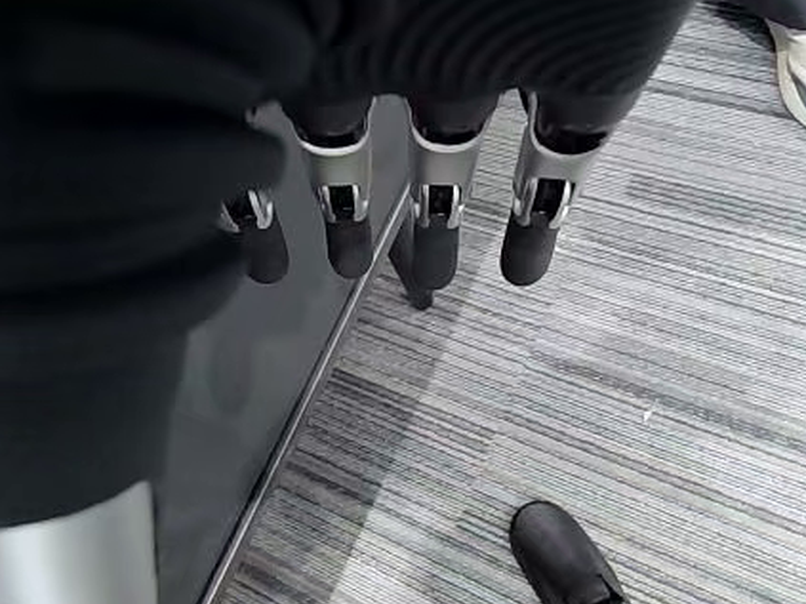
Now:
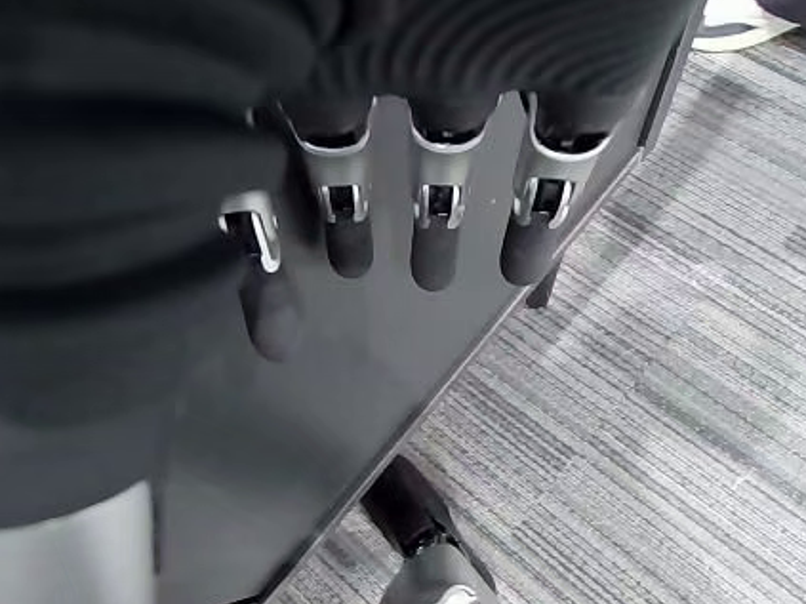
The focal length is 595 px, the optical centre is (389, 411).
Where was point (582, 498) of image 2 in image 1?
[512, 472]
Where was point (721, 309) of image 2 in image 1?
[587, 265]
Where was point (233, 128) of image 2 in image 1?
on the gripper
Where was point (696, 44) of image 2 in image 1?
hidden
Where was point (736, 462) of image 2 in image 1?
[640, 398]
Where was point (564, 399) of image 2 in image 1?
[472, 385]
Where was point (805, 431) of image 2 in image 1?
[692, 352]
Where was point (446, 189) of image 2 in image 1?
on the gripper
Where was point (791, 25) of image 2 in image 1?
hidden
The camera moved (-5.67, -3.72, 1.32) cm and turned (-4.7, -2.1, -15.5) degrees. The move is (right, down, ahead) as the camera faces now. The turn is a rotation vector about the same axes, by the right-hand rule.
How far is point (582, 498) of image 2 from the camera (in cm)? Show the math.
Same point in image 1: (512, 472)
Lens distortion: small
Corrected for the turn = (512, 472) rotated by (4.7, 2.1, 15.5) degrees = (519, 457)
Disparity in x = 519 - 582 = -63 px
Pixels from centre = 519 - 389 = 130 px
Depth = (focal length × move right - pixels from centre × move ahead) / disparity = (595 × (-5.67) - 130 × 1.32) / (-63) = (-3373.65 - 171.6) / (-63) = -3545.25 / (-63) = 56.3 cm
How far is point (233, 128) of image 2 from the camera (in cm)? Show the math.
Same point in image 1: it moves with the camera, so can't triangulate
Depth by eye ≈ 6.3 cm
